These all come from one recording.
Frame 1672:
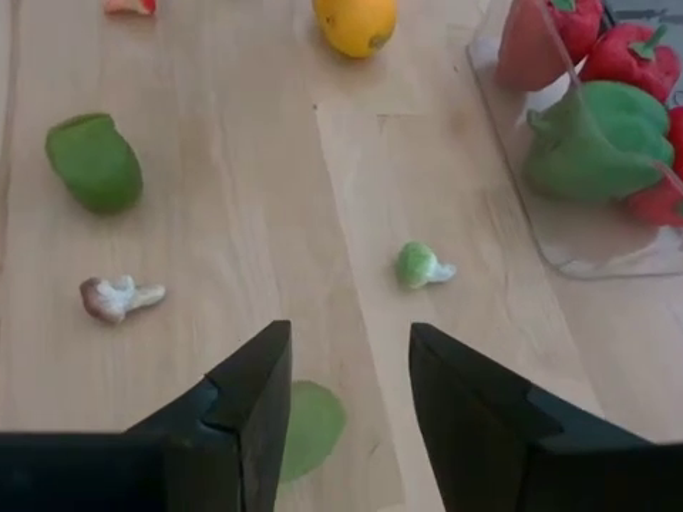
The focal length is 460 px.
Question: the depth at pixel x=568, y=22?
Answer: Its depth is about 33.8 cm.

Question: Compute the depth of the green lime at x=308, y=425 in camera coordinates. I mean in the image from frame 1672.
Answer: Its depth is about 20.1 cm.

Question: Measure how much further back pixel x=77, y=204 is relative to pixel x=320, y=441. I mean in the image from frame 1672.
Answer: The gap is 5.0 cm.

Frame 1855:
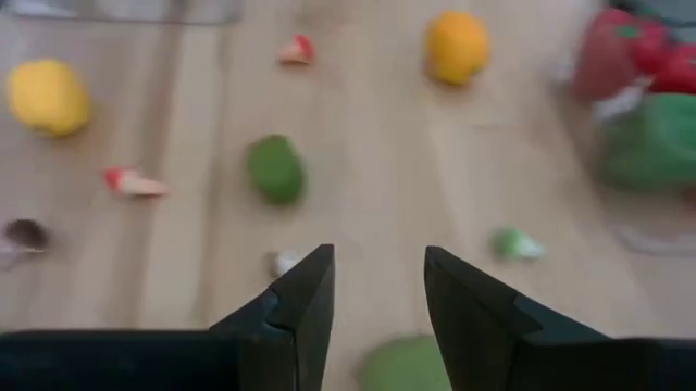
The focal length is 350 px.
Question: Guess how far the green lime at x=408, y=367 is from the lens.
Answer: 20.1 cm, roughly.

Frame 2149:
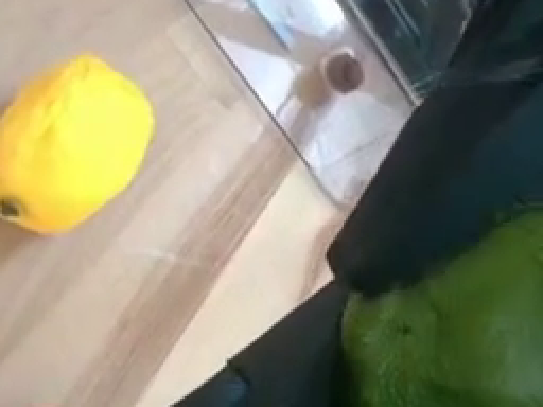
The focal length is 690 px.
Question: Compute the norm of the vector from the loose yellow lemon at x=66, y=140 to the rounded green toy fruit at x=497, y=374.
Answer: That's roughly 19.2 cm.

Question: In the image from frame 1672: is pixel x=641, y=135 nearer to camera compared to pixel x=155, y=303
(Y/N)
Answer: N

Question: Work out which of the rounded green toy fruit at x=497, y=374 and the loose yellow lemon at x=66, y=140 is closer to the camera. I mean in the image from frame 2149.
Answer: That would be the rounded green toy fruit.

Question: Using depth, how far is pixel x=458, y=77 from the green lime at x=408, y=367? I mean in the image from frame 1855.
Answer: Around 26.9 cm, point to point.

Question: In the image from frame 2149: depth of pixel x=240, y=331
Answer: Looks like 32.0 cm.

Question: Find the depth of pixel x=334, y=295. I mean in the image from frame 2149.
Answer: Depth: 9.7 cm.

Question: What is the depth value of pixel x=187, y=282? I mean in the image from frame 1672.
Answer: That's 25.1 cm.

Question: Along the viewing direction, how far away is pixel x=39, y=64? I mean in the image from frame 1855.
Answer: 27.6 cm or so.

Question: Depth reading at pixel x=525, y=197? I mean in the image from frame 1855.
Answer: About 31.0 cm from the camera.

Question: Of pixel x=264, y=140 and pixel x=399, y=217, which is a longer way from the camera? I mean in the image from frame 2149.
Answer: The more distant is pixel x=264, y=140.

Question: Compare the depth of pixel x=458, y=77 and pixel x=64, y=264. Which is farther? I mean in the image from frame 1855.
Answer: Pixel x=458, y=77 is further.

